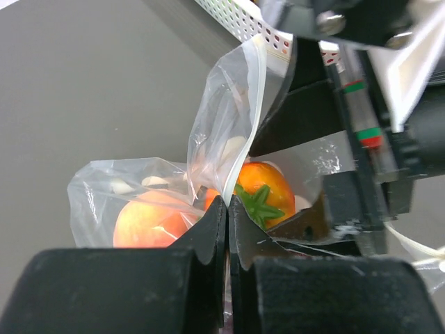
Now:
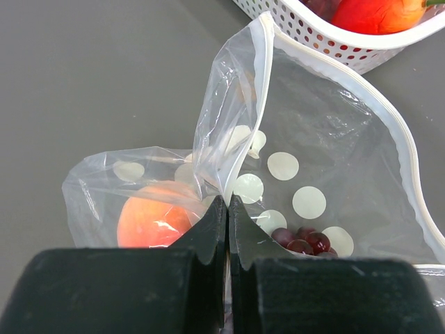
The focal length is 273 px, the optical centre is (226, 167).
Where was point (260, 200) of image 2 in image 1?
hidden
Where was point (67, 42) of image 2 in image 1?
[51, 61]
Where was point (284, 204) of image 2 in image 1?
hidden
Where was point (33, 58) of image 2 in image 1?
[19, 79]
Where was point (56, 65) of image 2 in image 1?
[41, 84]
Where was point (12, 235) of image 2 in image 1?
[2, 250]
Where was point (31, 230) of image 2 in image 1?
[21, 244]
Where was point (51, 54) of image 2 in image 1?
[36, 74]
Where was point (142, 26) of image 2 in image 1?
[122, 41]
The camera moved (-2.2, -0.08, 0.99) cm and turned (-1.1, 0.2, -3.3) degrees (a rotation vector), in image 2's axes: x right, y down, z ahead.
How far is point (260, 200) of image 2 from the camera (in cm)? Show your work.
Match in image 1: hidden, so can't triangulate
Estimated depth: about 26.5 cm
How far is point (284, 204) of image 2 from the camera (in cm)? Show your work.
Match in image 1: hidden, so can't triangulate
Estimated depth: about 26.6 cm
